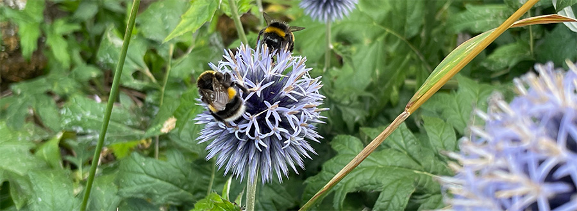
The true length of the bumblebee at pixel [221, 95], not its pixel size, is 2 centimeters.
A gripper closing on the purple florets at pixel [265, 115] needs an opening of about 4 centimeters.
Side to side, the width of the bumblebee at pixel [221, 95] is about 1 centimeter.
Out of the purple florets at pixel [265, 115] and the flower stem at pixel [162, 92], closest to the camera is the purple florets.
